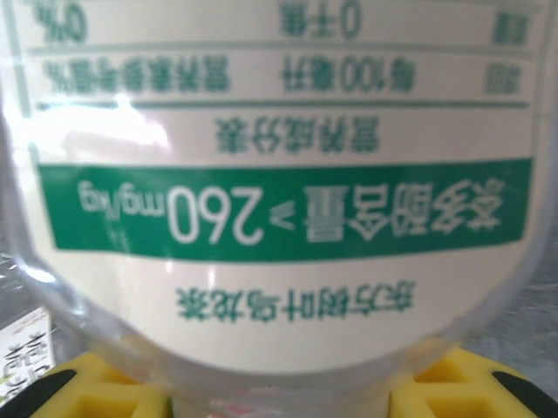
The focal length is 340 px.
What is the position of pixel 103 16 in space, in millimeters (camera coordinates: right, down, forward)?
(-24, -25, 44)

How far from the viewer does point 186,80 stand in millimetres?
44

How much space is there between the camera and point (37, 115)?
48mm

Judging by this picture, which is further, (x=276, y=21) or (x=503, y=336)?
(x=503, y=336)

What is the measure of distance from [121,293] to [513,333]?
7.05 inches

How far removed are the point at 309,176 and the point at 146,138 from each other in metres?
0.023

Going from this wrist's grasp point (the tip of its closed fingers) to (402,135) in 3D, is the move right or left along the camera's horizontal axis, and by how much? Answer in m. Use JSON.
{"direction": "right", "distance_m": 0.016}

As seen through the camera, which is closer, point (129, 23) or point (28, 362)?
point (129, 23)

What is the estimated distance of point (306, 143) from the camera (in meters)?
0.045

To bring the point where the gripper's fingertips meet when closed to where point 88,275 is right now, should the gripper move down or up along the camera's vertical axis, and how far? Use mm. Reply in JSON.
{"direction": "up", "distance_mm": 25}

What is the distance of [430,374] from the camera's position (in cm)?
6.9

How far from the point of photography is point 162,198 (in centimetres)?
4.7

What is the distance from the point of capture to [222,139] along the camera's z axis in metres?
0.045

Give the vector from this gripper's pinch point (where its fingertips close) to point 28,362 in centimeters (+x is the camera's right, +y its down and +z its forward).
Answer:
(-15.5, 6.0, 11.2)

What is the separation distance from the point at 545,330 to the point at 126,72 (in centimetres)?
19.5

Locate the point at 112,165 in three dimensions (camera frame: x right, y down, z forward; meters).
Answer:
(-0.024, -0.006, 0.047)

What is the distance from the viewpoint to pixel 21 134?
0.049 m

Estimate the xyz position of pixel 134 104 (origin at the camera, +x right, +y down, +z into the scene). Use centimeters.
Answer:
(-2.0, -1.4, 4.6)

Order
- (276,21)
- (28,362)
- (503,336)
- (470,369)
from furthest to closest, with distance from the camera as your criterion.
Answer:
(28,362) → (503,336) → (470,369) → (276,21)

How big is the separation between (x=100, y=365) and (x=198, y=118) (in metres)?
0.053

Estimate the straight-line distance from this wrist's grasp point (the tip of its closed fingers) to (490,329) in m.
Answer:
0.125

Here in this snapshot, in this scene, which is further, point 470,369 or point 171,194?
point 470,369

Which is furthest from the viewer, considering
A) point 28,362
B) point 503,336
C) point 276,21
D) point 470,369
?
point 28,362

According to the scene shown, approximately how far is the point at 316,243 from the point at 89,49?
4.0 centimetres

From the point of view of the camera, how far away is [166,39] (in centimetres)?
4.4

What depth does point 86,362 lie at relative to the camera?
67 millimetres
